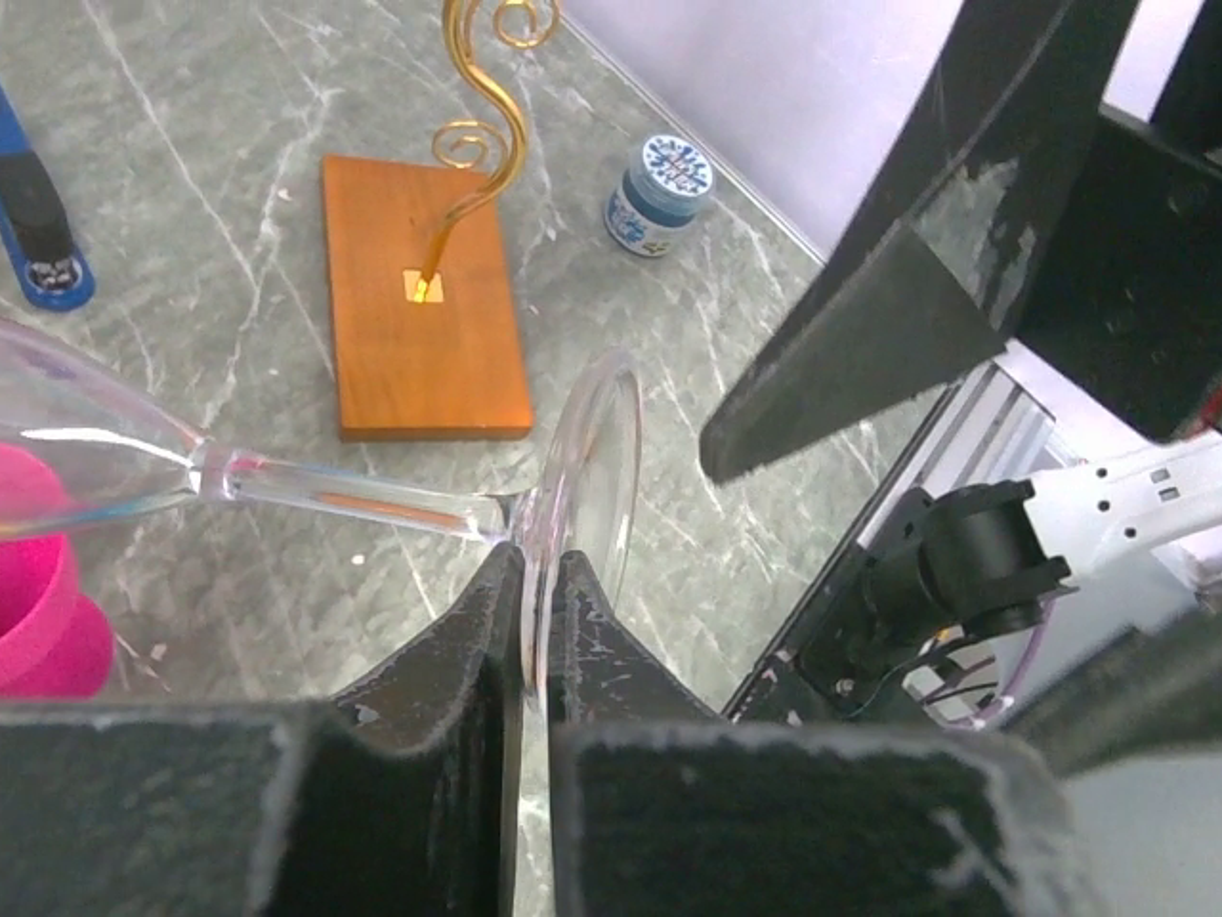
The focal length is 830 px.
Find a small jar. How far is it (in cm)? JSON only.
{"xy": [657, 201], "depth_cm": 61.1}
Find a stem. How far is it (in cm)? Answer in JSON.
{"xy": [258, 478], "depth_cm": 16.2}
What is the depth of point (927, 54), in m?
0.64
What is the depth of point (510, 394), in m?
0.54
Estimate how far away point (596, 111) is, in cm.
71.5
